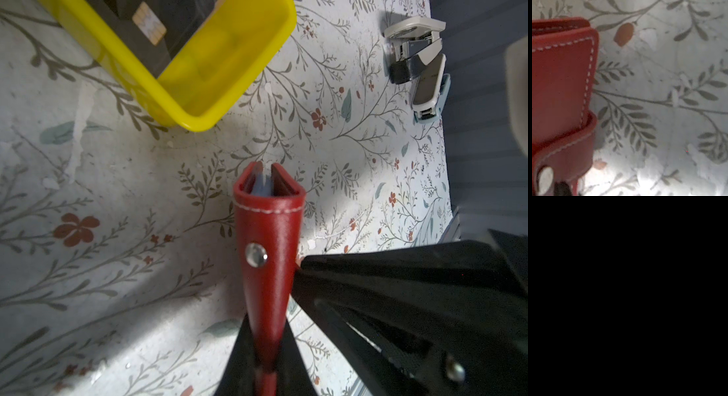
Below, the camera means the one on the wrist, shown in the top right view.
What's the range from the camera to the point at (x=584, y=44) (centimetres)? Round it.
9 centimetres
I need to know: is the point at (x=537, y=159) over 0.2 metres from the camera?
no
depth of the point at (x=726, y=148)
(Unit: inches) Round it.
5 inches
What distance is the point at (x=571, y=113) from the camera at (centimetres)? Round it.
10 centimetres
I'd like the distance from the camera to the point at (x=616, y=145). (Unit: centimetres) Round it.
14 centimetres
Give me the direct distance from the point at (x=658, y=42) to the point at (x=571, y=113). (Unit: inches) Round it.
2 inches
